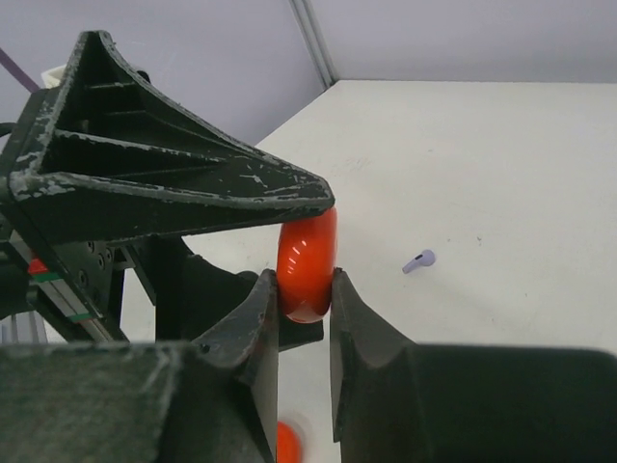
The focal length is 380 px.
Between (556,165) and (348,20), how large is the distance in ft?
1.62

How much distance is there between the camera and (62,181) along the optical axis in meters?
0.09

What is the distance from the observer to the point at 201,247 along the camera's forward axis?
1.764 ft

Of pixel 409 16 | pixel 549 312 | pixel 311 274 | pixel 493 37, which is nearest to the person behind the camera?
pixel 311 274

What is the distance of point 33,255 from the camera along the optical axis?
0.352ft

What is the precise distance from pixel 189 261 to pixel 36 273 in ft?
0.32

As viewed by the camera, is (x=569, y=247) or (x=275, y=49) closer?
(x=569, y=247)

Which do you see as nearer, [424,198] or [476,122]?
[424,198]

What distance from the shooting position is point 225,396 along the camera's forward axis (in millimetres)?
51

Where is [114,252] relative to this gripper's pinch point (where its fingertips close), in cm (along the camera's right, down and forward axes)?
(-8.1, -1.0, 0.8)

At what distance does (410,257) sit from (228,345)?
322 mm

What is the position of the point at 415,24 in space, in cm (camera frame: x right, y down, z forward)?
(17.3, -34.2, 60.8)

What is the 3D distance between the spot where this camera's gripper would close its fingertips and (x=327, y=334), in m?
0.21

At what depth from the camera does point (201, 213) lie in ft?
0.34

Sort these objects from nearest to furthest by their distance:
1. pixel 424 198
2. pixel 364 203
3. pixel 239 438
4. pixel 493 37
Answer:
pixel 239 438
pixel 424 198
pixel 364 203
pixel 493 37

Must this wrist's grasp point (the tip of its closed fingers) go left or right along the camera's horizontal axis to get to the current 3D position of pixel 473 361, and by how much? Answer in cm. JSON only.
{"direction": "right", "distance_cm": 1.6}

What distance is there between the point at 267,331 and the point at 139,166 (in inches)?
2.46

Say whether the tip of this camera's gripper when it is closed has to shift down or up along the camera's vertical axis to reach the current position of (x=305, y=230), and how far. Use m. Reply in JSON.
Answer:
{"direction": "up", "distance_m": 0.019}

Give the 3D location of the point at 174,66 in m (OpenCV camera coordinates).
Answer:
(-0.242, -0.300, 0.664)

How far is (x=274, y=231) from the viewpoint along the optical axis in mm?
496

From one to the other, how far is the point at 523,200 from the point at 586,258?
0.09 m

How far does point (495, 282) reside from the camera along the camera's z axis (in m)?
0.32

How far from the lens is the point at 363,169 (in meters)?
0.52

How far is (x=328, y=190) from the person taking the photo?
116 mm

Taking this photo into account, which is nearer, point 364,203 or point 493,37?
point 364,203

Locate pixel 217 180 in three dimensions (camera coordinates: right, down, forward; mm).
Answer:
(-28, -16, 114)

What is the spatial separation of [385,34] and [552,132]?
1.207 feet
